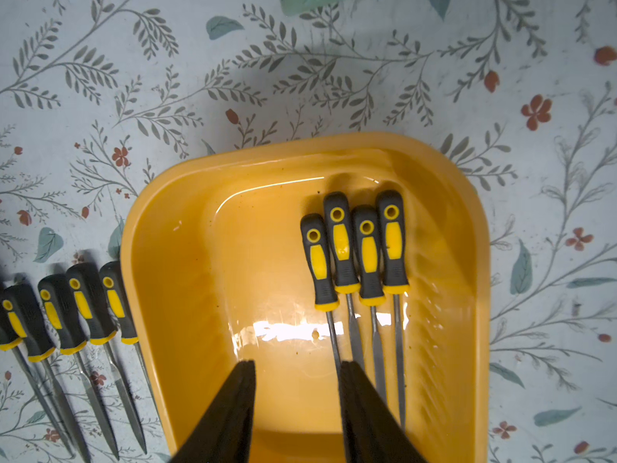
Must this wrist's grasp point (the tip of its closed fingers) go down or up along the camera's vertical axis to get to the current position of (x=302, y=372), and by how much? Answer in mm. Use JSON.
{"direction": "down", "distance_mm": 52}

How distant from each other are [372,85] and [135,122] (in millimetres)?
159

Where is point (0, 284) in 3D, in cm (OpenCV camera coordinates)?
(-26.1, 4.2, 21.0)

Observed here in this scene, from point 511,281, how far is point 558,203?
2.08 inches

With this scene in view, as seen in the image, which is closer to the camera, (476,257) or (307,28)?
(476,257)

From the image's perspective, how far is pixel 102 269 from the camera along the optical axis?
0.600 feet

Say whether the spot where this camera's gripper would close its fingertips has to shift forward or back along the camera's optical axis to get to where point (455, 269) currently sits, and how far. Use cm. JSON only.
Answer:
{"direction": "forward", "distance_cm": 3.4}

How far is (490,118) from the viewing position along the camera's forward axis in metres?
0.158

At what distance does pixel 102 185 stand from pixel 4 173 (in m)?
0.081

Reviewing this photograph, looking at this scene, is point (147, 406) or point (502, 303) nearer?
point (502, 303)

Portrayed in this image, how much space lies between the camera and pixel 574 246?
0.170 metres

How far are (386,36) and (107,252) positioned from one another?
0.791 feet

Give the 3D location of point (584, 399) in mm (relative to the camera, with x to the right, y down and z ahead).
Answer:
(196, 111, 193)

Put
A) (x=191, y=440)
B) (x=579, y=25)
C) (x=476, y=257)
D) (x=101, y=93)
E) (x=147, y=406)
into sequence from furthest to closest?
1. (x=147, y=406)
2. (x=101, y=93)
3. (x=579, y=25)
4. (x=476, y=257)
5. (x=191, y=440)

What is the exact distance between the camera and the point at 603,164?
6.26 inches

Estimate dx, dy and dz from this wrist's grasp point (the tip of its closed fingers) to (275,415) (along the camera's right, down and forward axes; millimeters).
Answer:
(-25, 91, 117)

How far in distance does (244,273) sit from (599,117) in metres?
0.235

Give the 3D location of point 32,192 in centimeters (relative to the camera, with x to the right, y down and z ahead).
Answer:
(-21.1, -2.8, 19.0)

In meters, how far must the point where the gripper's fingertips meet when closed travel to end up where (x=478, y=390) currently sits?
0.085

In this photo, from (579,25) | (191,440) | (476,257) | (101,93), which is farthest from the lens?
(101,93)

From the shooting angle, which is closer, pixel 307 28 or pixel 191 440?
pixel 191 440

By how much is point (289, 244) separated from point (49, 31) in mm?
208

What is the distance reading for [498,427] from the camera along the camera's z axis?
0.203 m

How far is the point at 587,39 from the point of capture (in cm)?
14.6

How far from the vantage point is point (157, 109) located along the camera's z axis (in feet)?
0.558

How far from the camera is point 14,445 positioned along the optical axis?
0.816ft

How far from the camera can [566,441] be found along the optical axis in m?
0.201
